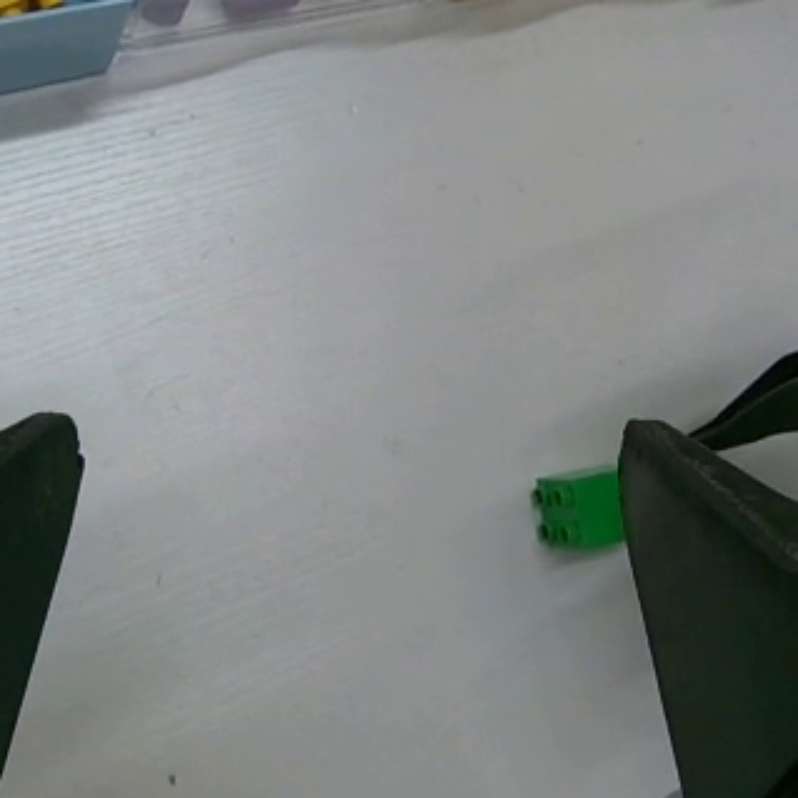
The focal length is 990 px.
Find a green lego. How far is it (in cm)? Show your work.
Position in the image: (579, 501)
Edge pixels: (573, 473), (584, 549)
Span in pixels = √((584 - 573)² + (549 - 473)²) = 77 px
Real span ≈ 3.3 cm
Depth = focal length · real span / span in pixels = 990 · 3.3 / 77 = 42.4 cm
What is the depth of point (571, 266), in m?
0.48
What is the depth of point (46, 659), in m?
0.37
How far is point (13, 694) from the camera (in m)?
0.13
